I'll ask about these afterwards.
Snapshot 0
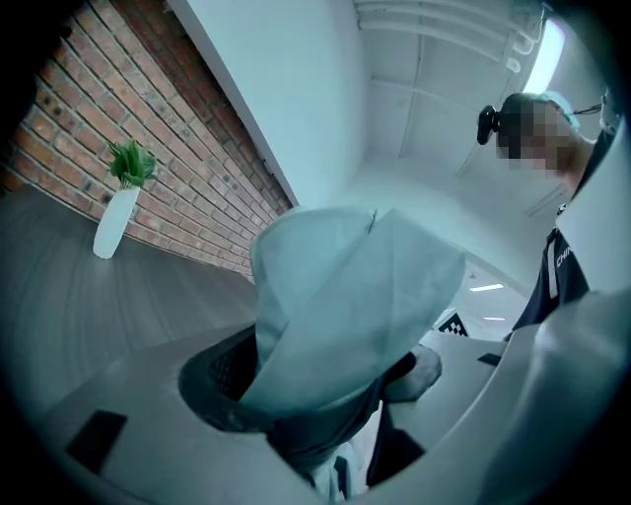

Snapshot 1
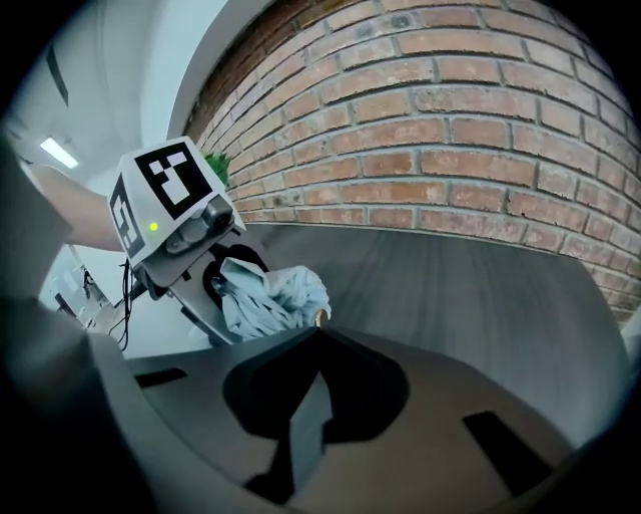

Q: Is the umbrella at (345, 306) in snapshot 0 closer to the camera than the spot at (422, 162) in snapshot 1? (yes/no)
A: Yes.
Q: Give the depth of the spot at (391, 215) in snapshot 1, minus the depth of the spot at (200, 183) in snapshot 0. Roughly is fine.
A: -21 cm.
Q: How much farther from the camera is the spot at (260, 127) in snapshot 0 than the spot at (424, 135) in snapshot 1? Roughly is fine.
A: 33 cm.
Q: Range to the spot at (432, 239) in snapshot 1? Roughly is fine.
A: Roughly 28 cm.
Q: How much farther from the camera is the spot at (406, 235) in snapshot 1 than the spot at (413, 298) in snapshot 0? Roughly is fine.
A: 25 cm.
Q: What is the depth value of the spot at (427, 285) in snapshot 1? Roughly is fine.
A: Roughly 19 cm.
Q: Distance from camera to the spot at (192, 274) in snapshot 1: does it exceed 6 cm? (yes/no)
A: Yes.
